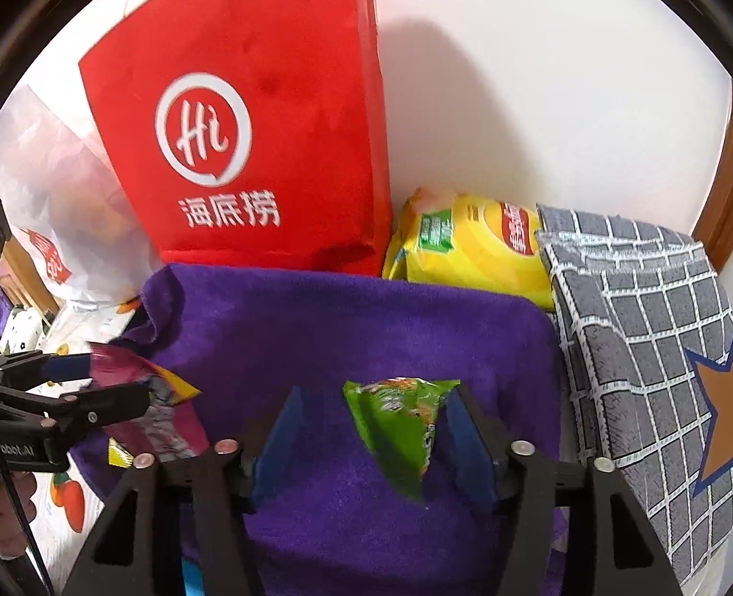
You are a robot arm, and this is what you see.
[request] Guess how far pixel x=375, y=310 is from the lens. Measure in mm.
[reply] About 216mm
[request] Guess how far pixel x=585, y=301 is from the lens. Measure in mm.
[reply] About 150mm
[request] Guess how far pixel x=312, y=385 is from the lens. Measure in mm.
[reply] About 193mm
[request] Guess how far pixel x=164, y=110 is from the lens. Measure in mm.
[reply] About 134mm
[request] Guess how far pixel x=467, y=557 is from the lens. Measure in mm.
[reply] About 106mm
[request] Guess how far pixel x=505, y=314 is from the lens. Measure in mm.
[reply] About 186mm
